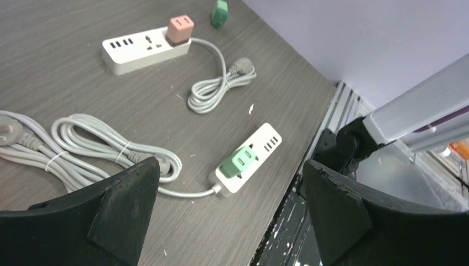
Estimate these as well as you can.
Does the end effector have to travel left to line up with the green plug at (240, 160)?
Nope.
What distance along the pointing axis separates the jaws from the green plug at (240, 160)? A rough figure will do. Tell me briefly.
11 centimeters ahead.
